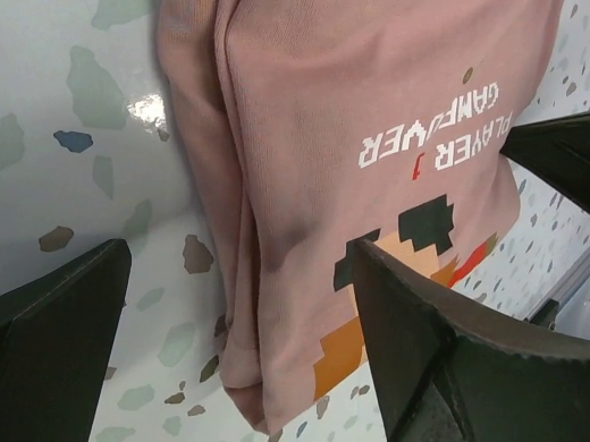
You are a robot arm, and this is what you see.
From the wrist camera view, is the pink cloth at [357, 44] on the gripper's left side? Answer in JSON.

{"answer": false}

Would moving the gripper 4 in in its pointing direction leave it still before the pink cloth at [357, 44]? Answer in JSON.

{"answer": false}

